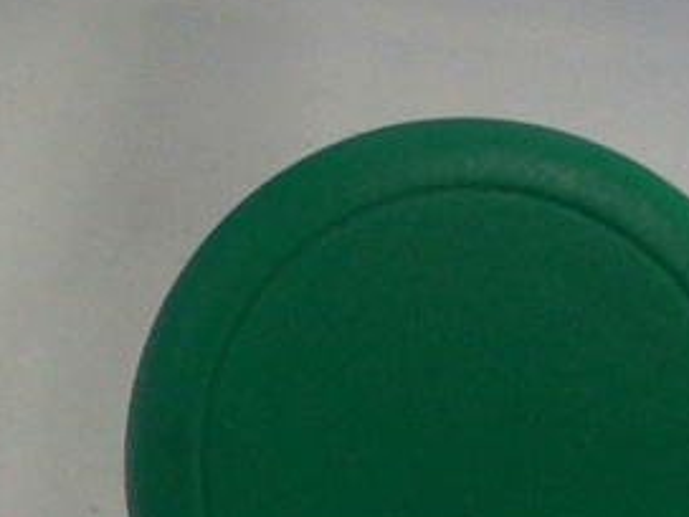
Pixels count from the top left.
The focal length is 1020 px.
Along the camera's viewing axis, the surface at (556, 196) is 0.063 meters out.
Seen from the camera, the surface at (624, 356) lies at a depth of 0.062 meters.
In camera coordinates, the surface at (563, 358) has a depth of 0.062 meters.
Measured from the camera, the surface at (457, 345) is 0.062 meters away.
